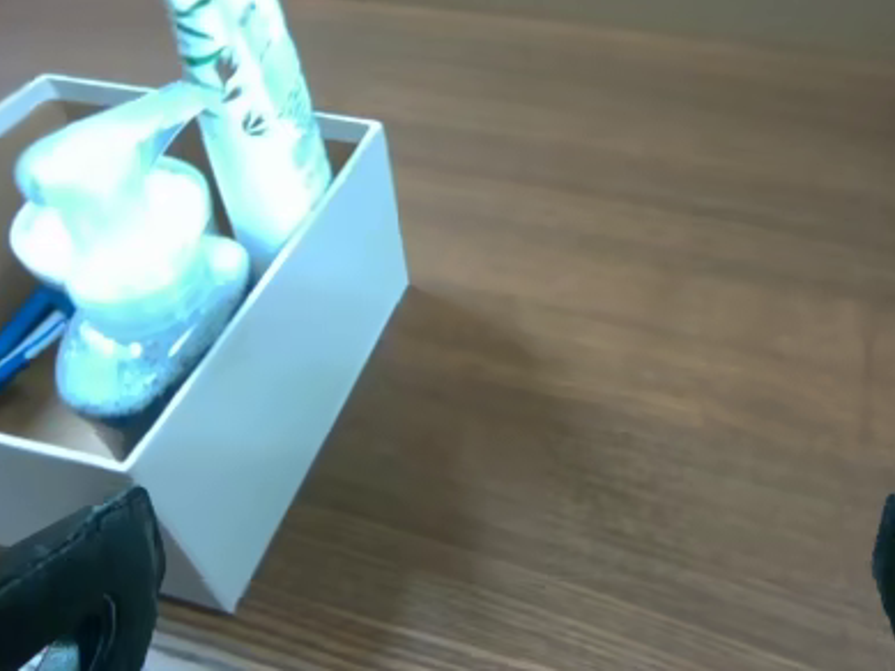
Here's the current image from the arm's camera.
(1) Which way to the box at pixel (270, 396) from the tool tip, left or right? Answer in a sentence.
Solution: That's left.
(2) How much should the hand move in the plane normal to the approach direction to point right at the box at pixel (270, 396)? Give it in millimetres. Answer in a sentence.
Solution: Move 101 mm left and 92 mm down.
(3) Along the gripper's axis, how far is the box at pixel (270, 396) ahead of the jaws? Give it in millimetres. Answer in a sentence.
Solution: That'd be 158 mm.
